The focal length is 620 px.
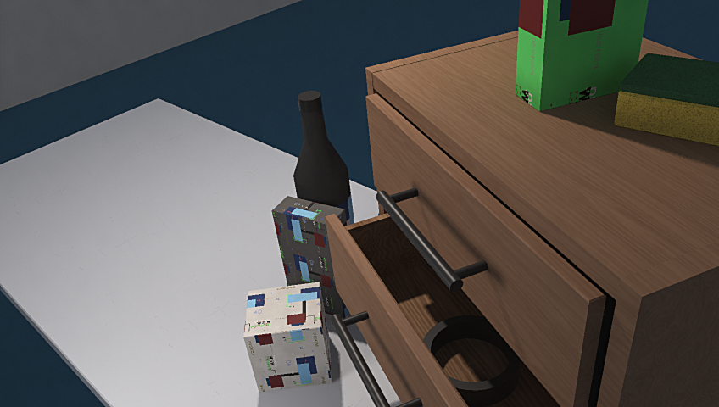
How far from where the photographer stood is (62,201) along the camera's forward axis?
122.2cm

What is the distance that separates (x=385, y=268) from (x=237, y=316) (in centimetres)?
29.1

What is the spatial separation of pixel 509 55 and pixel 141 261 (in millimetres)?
708

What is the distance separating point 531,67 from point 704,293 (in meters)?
0.229

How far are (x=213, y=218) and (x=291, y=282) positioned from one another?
298 millimetres

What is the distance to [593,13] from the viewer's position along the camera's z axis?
47.2 cm

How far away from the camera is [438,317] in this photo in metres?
0.663

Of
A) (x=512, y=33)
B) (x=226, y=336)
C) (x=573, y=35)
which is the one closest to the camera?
(x=573, y=35)

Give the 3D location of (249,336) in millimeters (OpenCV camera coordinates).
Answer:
(-129, 156, 727)

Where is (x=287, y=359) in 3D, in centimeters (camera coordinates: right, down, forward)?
(-8.7, 19.1, 75.4)

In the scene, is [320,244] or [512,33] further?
[320,244]

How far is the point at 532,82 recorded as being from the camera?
1.652ft

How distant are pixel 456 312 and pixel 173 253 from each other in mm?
566

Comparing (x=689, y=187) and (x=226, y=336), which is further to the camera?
(x=226, y=336)

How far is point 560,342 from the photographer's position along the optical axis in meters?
0.389

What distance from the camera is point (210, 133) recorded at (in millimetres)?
1410

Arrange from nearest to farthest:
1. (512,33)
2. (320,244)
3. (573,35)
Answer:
(573,35) → (512,33) → (320,244)

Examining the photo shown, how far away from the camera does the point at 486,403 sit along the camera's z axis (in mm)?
562

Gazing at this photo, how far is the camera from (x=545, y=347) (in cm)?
41.0

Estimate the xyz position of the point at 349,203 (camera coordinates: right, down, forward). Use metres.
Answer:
(-0.014, 0.001, 0.868)

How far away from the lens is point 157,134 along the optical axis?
1.433 m

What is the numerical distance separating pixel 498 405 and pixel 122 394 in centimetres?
49.9
